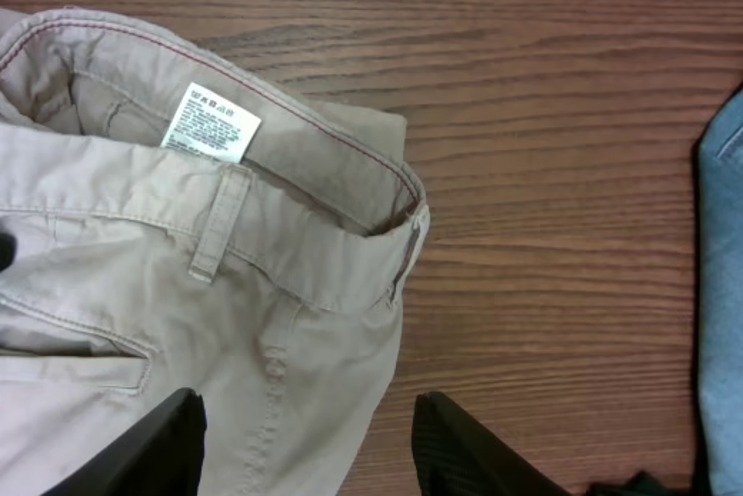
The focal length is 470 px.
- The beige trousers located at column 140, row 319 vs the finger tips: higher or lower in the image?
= higher
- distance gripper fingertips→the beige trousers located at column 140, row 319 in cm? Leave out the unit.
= 15.0
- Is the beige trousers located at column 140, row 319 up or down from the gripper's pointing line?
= down
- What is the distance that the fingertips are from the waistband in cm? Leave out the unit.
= 14.4
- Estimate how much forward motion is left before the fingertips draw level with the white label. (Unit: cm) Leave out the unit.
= 16.4
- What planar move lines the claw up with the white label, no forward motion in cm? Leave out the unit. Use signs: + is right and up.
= [-4.9, 2.9]
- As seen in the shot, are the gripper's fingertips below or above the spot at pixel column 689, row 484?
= above
